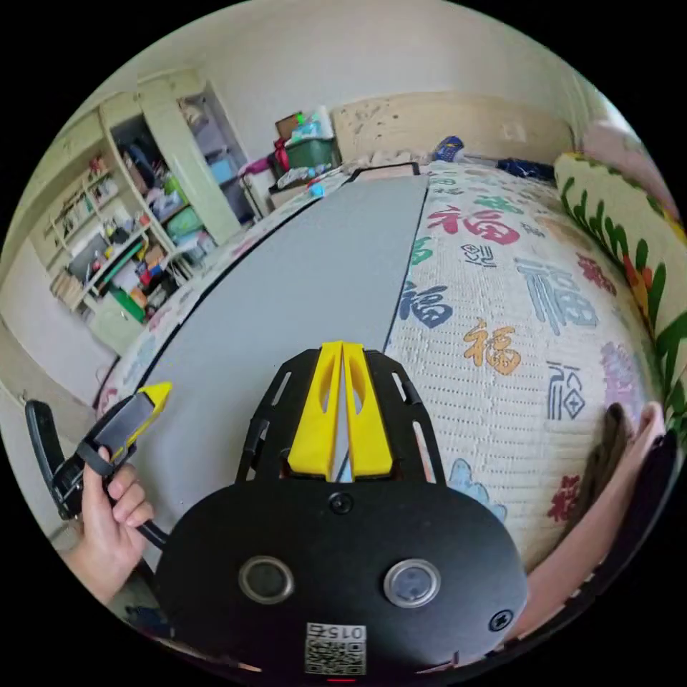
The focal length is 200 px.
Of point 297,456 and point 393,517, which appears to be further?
point 297,456

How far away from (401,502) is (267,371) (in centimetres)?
25.6

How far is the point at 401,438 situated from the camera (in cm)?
6.6

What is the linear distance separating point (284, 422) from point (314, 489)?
0.099 feet

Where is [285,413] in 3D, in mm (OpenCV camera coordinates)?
(-24, 26, 75)

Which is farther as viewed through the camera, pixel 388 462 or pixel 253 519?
pixel 388 462

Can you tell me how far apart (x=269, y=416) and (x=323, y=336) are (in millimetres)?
216

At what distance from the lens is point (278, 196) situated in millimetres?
1684

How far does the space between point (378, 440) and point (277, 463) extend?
0.036 meters

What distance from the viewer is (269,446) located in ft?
0.206

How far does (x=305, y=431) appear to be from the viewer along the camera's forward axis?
0.227 feet

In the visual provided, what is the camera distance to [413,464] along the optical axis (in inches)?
2.26

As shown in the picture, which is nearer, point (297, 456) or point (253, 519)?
point (253, 519)

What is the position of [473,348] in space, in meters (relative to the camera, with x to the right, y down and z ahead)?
(0.158, 0.001, 0.218)

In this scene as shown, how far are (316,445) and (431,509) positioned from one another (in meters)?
0.042

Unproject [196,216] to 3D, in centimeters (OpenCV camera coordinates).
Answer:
(-187.6, -165.4, 178.4)

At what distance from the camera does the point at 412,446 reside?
6.3cm

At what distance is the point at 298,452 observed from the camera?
0.062 m

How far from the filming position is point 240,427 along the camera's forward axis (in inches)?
8.83

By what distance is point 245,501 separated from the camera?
4.2 cm
